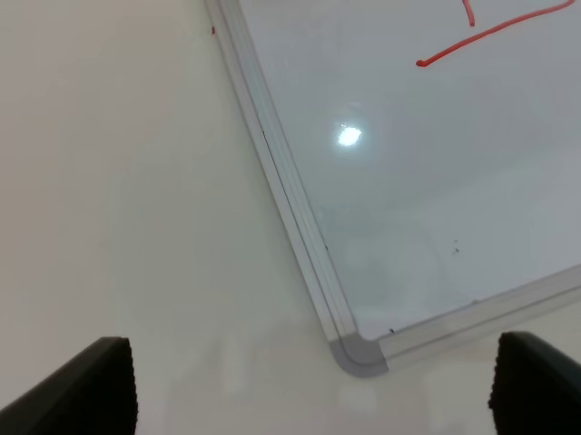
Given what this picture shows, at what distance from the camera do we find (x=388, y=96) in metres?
0.311

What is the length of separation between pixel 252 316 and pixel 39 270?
0.121 m

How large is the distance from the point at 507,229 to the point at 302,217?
0.368 feet

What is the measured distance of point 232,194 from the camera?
1.018 feet

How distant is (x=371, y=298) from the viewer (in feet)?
0.994

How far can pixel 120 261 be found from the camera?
30.9 centimetres

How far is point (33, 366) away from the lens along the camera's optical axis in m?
0.305

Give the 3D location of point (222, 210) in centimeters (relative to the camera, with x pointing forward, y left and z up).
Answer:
(31.0, 3.7, 0.2)

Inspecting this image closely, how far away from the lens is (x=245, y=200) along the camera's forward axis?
310 mm

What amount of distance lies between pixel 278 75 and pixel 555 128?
156mm

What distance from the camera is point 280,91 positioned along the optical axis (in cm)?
31.3

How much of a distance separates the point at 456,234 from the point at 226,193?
0.129 meters

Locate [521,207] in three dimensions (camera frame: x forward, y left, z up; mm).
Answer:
(305, -127, 3)

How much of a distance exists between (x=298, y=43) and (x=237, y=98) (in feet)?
0.152

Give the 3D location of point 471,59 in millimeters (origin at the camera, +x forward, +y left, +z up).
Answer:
(312, -102, 87)

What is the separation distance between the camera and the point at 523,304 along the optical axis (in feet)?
0.992

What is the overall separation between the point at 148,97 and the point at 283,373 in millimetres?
173

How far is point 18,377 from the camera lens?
0.305 meters
